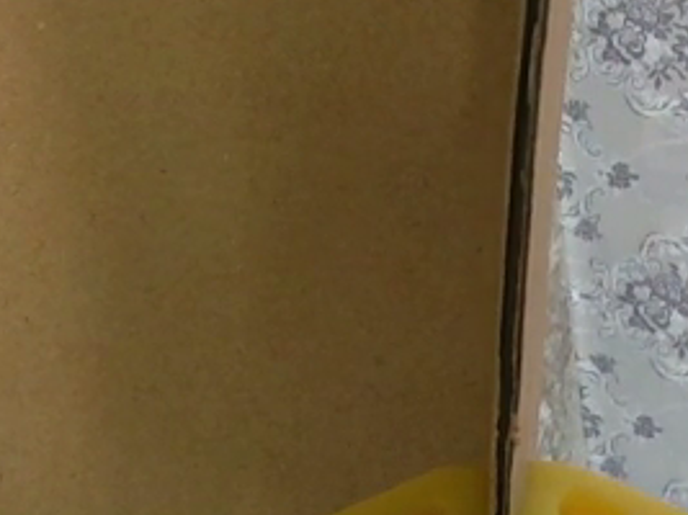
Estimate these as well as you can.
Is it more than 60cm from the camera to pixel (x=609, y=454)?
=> no
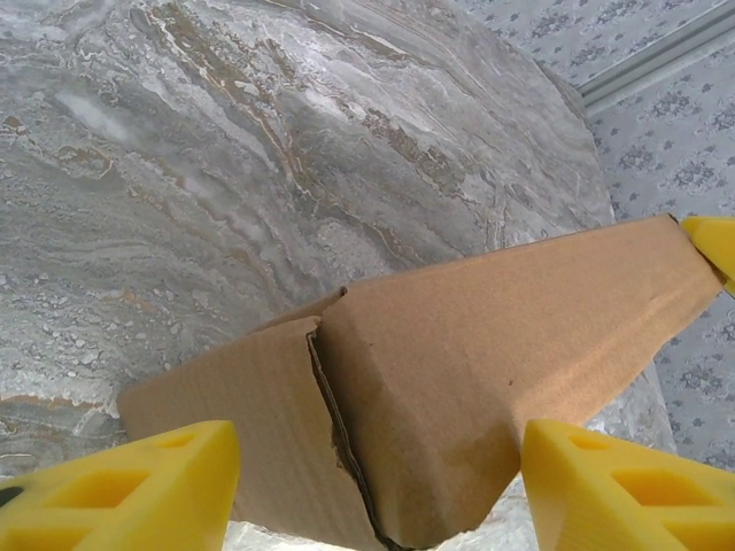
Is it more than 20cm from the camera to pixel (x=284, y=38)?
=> yes
